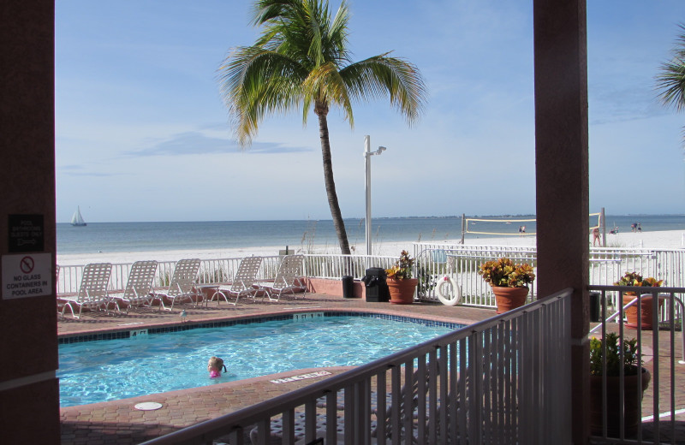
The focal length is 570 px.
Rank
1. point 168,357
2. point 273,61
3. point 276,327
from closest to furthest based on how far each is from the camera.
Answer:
point 168,357
point 276,327
point 273,61

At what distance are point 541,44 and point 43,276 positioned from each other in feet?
11.5

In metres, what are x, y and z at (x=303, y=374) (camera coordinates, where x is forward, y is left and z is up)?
(6.82, 0.46, -1.81)

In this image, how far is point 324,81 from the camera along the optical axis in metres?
13.1

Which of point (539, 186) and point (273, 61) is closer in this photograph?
point (539, 186)

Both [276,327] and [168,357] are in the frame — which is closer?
[168,357]

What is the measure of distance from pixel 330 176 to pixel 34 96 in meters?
12.5

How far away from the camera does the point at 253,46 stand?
14242mm

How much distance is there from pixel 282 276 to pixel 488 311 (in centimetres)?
503

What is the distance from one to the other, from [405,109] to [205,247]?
123 feet

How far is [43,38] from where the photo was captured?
2145 millimetres

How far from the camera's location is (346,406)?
1582 millimetres

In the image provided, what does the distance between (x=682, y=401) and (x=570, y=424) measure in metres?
2.02

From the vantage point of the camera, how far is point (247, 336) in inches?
403

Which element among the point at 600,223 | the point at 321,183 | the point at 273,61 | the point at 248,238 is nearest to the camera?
the point at 273,61

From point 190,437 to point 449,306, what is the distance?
11.0 m

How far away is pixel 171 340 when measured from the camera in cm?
982

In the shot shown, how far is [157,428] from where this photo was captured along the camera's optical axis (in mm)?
4773

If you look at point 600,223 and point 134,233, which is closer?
point 600,223

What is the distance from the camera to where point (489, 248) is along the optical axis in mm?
11492

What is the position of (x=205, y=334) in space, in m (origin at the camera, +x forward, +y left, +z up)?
(10.33, 2.48, -2.02)

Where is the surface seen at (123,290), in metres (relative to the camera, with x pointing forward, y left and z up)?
(12.90, 4.94, -1.54)

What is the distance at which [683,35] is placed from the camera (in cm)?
1090
